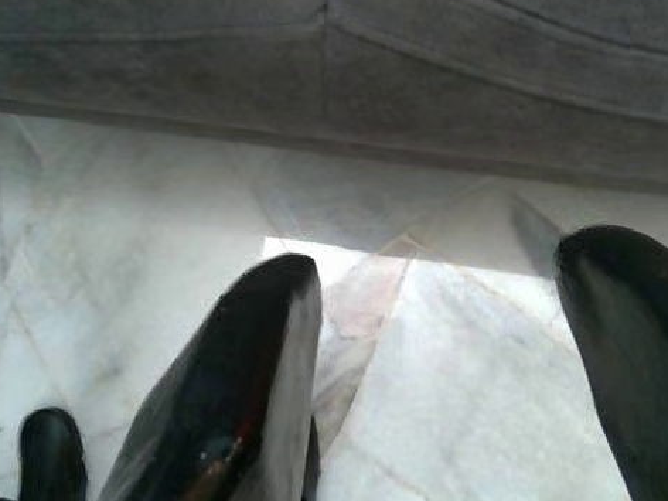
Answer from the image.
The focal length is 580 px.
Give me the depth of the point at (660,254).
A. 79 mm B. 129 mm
A. 79 mm
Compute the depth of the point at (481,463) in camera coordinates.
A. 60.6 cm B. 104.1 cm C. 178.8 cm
A. 60.6 cm
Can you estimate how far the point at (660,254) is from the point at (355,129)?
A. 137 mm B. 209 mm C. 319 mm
C. 319 mm
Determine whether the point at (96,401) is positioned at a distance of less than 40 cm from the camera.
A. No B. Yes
A. No
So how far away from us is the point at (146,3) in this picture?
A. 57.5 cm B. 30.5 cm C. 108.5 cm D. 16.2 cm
B. 30.5 cm
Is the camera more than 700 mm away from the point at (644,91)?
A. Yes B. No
B. No
